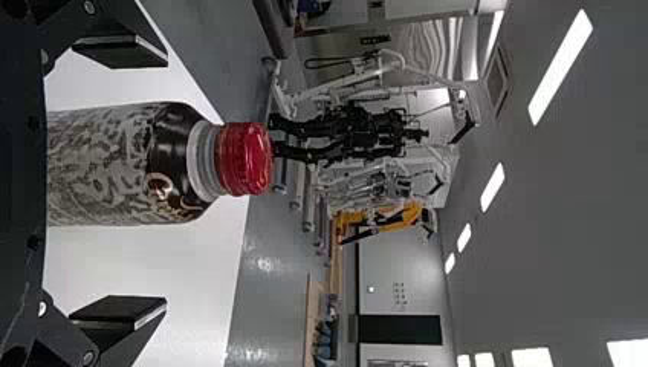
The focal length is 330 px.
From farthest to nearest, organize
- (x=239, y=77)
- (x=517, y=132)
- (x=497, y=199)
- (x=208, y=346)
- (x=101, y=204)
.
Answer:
(x=497, y=199)
(x=517, y=132)
(x=239, y=77)
(x=208, y=346)
(x=101, y=204)

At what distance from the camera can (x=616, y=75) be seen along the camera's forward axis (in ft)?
8.012

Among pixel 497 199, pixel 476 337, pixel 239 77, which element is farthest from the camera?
pixel 476 337

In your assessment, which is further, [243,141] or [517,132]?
[517,132]

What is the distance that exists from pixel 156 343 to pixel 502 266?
5.856m

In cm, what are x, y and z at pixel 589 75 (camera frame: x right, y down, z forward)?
(224.8, -90.7, 278.0)

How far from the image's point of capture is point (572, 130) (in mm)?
3077

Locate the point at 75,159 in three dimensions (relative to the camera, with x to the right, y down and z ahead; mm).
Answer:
(-114, -10, 150)

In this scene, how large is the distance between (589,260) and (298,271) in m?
2.870

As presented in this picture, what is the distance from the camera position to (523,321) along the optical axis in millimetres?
4407

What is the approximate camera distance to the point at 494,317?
5.639 meters

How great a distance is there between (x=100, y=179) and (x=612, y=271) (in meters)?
3.459

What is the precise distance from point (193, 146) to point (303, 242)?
13.441 feet

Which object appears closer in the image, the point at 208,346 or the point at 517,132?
the point at 208,346

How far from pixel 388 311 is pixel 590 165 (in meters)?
8.205

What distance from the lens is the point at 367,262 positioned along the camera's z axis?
10797 millimetres

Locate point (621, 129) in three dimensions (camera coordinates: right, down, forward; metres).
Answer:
(2.186, -0.392, 2.413)

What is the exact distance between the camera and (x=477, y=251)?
6.527 meters

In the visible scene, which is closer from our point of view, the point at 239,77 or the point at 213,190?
the point at 213,190

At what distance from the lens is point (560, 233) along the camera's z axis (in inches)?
132.10

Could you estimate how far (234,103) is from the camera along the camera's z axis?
2481 millimetres

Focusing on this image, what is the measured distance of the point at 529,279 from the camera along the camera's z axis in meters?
4.168

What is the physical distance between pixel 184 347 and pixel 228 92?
2.315 meters
